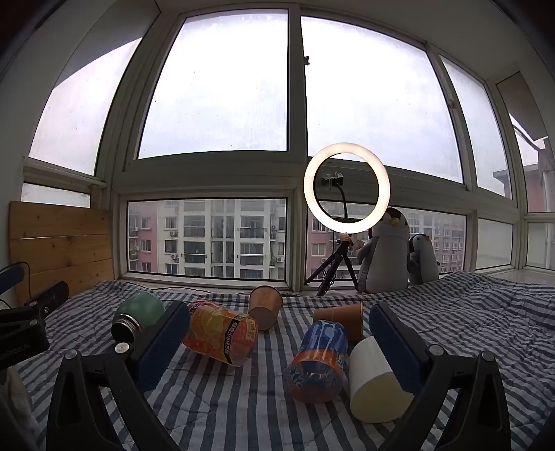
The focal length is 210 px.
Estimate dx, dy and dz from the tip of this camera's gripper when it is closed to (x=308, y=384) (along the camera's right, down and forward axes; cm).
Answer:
(3.2, 12.1, 6.4)

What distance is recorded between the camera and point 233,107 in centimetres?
69.0

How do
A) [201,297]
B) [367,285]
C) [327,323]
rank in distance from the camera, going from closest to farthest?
[327,323], [201,297], [367,285]

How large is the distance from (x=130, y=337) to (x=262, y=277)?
55.3cm

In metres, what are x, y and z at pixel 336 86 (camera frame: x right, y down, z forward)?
(0.249, -0.653, 0.710)

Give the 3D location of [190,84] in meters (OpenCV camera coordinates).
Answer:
(-0.370, -0.661, 0.672)

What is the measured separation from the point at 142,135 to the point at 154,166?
192 mm

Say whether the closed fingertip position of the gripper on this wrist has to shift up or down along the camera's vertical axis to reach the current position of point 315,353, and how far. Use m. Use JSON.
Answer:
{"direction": "down", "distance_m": 0.089}

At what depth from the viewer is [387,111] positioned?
73.6cm

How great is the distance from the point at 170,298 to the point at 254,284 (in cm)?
30.3

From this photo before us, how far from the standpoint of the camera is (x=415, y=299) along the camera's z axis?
1.703 ft

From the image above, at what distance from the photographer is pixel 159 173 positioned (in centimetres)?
66.3

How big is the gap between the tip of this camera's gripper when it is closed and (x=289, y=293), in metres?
0.586

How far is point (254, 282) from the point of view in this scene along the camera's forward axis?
0.750 metres

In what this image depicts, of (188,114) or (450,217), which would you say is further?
(450,217)

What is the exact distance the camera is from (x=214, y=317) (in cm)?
27.7

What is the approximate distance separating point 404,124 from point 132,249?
131.0 centimetres

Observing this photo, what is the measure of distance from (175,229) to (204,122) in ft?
1.385

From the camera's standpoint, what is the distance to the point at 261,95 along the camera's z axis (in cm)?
69.2

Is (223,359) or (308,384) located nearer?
(308,384)

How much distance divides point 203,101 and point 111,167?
0.456 metres

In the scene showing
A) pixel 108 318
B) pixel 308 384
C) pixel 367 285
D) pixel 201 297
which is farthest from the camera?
pixel 367 285

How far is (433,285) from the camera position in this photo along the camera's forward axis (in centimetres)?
58.2

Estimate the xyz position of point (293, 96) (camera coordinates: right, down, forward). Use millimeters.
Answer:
(61, -543, 677)

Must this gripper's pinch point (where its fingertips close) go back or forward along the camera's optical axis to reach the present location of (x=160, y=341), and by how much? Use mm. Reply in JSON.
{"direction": "back", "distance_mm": 55}

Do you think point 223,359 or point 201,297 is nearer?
point 223,359

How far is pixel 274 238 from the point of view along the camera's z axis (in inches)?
30.17
